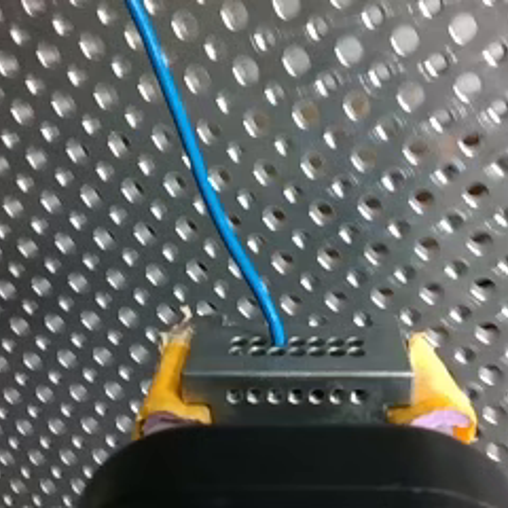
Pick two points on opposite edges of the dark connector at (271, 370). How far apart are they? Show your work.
Physical span ≈ 4.0 cm
Edges: (183, 370), (409, 370)
Apparent span = 409 - 183 = 226 px
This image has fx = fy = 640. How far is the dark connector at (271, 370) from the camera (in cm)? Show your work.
Depth = focal length × physical span / apparent span = 640 × 4.0 / 226 = 11.3 cm
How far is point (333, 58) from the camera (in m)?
0.235
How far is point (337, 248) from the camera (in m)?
0.263
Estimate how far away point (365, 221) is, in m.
0.256
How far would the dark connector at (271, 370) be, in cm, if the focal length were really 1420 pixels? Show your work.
Depth = focal length × physical span / apparent span = 1420 × 4.0 / 226 = 25.1 cm
